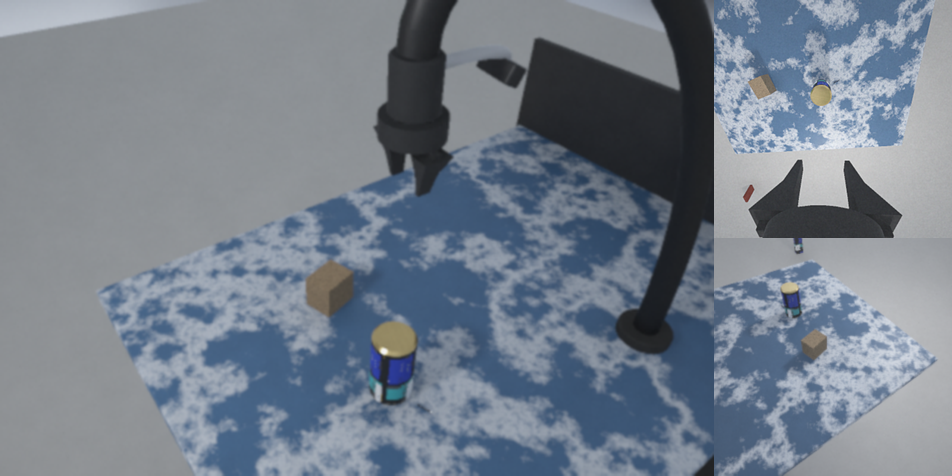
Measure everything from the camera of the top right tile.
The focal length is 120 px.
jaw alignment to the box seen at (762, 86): 21.0 centimeters left, 1.0 centimeters up.
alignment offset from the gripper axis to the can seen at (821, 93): 0.6 centimeters left, 0.5 centimeters up.
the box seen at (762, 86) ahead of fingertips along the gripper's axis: 32.5 centimeters.
